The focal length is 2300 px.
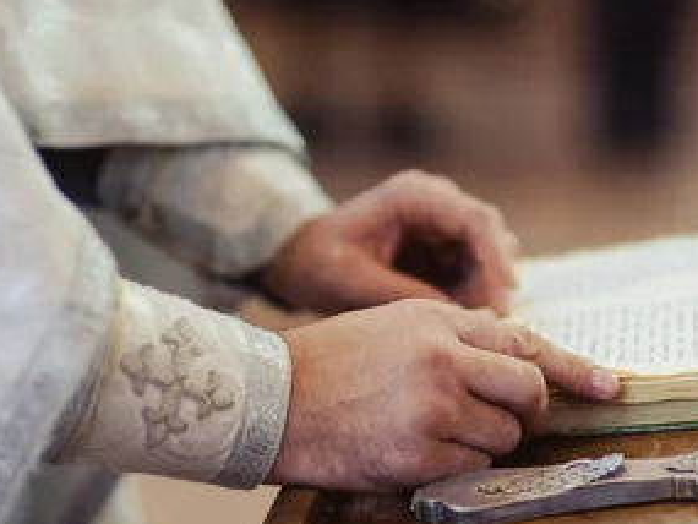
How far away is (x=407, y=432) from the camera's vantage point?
0.90 m

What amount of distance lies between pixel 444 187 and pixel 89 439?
335mm

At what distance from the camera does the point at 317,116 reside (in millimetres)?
4130

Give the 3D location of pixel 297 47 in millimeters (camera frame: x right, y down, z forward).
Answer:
(-99, -414, 4444)

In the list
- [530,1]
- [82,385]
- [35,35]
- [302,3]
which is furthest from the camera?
[530,1]

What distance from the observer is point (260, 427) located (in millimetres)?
909

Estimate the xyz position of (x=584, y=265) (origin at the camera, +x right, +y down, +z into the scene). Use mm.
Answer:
(125, 2, 1219)

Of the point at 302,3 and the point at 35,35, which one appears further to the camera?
the point at 302,3

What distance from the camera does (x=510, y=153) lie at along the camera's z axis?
3.94 m

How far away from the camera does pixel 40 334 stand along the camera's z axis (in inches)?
33.7

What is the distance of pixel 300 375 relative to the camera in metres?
0.92

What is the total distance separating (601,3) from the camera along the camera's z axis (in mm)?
3986

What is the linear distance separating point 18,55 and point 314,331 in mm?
293

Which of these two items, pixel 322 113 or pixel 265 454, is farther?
pixel 322 113

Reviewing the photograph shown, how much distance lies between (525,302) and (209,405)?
288 millimetres

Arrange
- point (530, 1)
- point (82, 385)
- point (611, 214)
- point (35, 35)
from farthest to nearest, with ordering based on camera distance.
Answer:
point (530, 1), point (611, 214), point (35, 35), point (82, 385)

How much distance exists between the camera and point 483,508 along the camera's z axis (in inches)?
34.5

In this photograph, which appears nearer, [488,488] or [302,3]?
[488,488]

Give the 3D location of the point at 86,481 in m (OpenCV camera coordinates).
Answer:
(-0.14, 0.12, 1.27)

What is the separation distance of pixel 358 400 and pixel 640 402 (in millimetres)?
124

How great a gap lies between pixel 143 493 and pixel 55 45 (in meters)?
1.42

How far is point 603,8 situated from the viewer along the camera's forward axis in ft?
13.0

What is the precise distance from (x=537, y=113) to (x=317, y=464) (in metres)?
3.42
